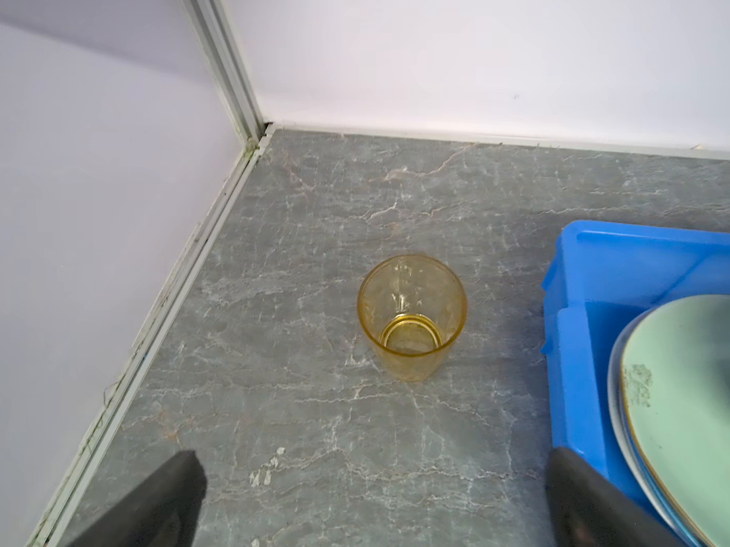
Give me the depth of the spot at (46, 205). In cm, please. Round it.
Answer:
32 centimetres
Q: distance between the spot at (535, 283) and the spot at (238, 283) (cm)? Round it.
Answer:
33 centimetres
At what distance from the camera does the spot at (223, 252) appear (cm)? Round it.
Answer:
43 centimetres
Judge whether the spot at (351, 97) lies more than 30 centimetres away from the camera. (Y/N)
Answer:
Y
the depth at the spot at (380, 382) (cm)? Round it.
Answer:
33 centimetres
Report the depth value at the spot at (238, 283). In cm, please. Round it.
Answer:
41 centimetres
